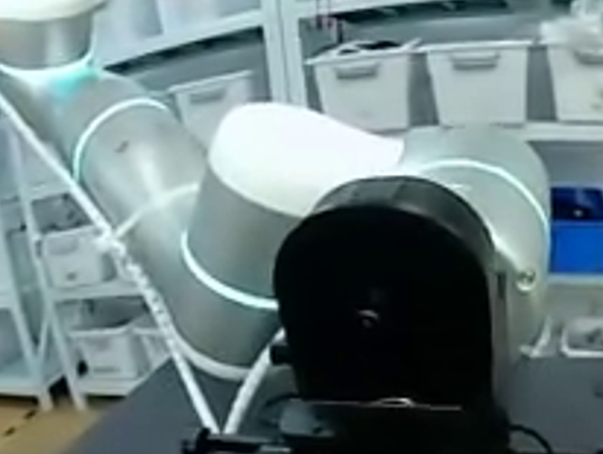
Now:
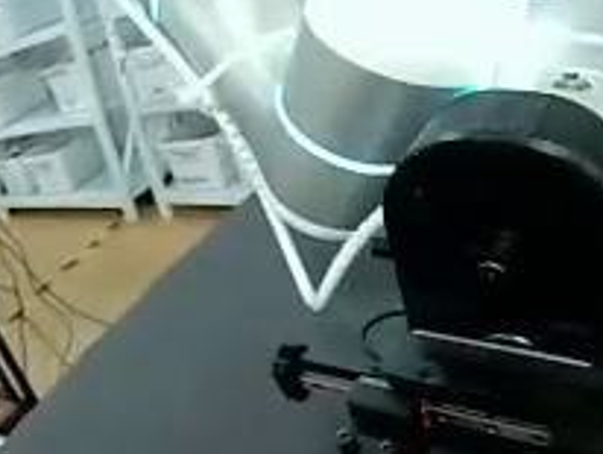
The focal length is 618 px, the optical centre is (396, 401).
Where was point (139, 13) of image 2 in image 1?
[61, 170]
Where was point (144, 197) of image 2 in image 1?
[59, 386]
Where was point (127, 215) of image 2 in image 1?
[42, 404]
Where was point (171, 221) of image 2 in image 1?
[85, 409]
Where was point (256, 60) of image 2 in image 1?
[165, 210]
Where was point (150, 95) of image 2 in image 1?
[64, 281]
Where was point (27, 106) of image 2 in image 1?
out of view
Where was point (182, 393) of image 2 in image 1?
out of view
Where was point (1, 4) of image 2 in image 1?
out of view
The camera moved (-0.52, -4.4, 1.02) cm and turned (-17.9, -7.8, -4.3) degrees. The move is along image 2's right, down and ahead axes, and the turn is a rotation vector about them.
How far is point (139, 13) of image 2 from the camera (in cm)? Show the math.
Match in image 1: (61, 170)
Lens distortion: too large to triangulate
Depth ≈ 36.7 cm
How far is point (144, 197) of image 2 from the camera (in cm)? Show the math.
Match in image 1: (59, 386)
Lens distortion: too large to triangulate
Depth ≈ 249.1 cm
